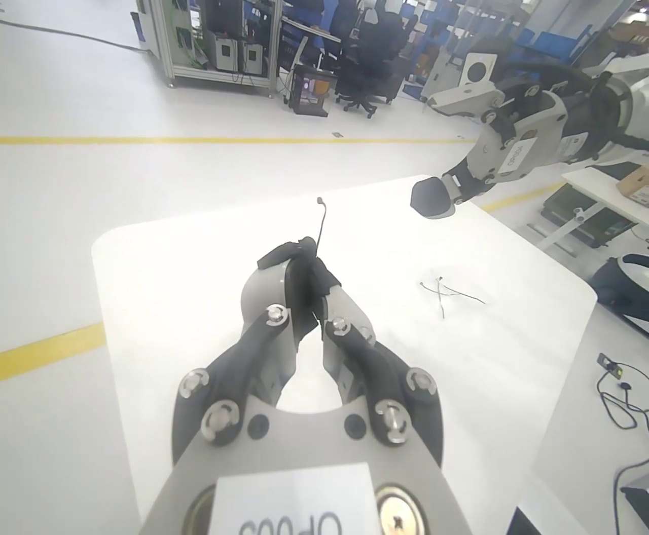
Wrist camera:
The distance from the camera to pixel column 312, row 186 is 1.87 m.
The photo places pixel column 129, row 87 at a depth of 2.19 m.
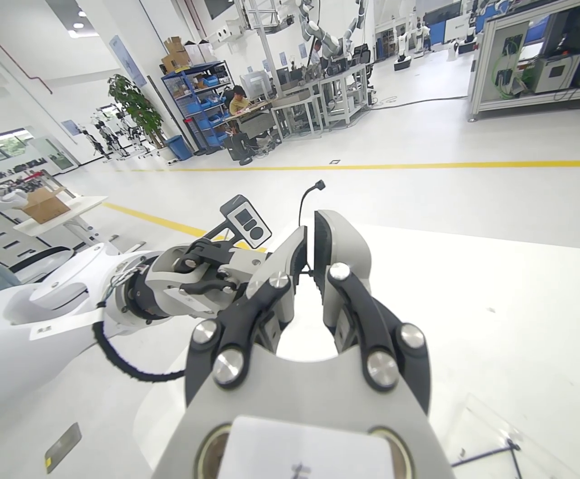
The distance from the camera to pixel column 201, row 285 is 0.16 m.
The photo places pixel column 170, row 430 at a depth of 0.33 m.
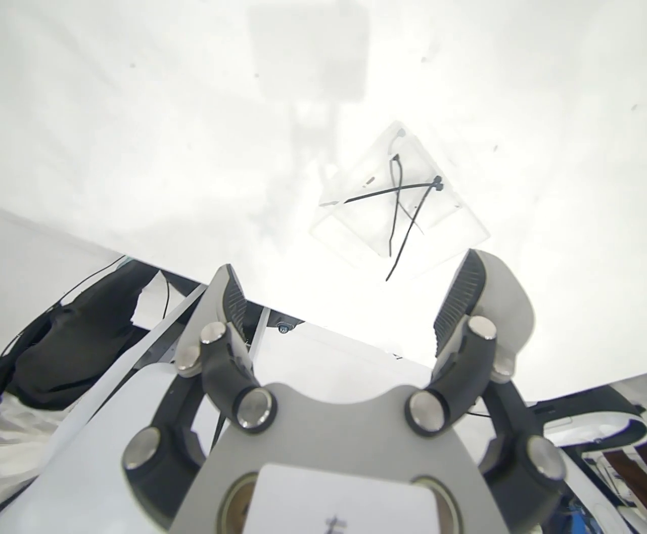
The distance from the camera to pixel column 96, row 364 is 0.61 m.
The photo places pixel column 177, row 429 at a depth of 0.07 m.
